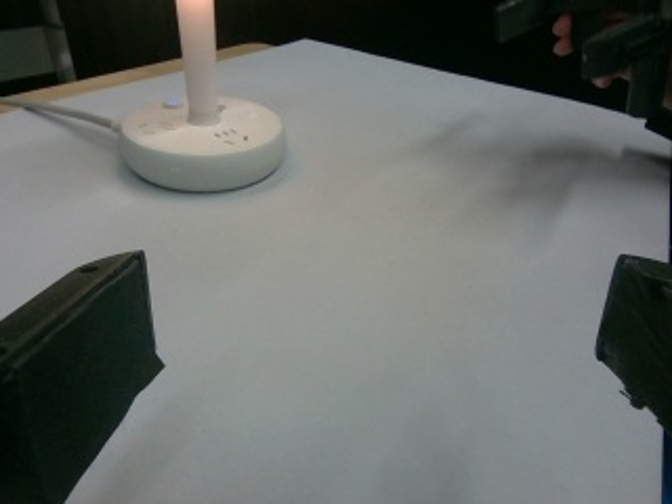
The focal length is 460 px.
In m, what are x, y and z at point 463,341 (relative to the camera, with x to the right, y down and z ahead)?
(0.061, 0.043, 0.218)

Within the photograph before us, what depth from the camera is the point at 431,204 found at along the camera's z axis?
0.320m

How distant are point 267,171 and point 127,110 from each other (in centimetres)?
18.2

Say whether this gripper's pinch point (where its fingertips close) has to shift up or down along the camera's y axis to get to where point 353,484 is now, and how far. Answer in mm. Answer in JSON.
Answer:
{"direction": "down", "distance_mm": 73}

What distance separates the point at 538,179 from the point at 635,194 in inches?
3.00

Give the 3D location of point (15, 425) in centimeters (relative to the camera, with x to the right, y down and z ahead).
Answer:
(-4.3, 2.3, 6.0)

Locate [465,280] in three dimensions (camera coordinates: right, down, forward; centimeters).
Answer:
(7.2, 1.6, 25.6)

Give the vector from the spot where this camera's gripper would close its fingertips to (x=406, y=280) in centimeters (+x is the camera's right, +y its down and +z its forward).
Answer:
(3.0, 0.8, 13.8)

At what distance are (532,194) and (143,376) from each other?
0.327 meters

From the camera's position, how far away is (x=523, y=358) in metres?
0.213

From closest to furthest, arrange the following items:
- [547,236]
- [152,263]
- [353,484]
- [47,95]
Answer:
[353,484] → [152,263] → [547,236] → [47,95]

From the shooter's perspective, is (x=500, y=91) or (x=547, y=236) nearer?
(x=547, y=236)

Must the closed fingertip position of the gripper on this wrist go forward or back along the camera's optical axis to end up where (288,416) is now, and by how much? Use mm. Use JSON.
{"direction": "forward", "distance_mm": 63}

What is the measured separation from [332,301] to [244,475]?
0.097 m

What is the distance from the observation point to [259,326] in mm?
214

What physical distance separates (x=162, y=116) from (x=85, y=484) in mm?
256

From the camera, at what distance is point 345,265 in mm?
257

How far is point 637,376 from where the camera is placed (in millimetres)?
82

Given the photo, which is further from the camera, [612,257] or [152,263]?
[612,257]

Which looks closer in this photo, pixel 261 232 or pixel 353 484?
pixel 353 484

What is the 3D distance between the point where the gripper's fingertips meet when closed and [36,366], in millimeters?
72

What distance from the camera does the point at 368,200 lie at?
1.043 feet

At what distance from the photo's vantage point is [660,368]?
77 millimetres

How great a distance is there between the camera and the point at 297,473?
0.524 feet

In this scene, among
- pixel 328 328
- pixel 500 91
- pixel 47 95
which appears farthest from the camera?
pixel 500 91

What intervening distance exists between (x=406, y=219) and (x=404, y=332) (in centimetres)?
10.3

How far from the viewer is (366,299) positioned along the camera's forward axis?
236 mm
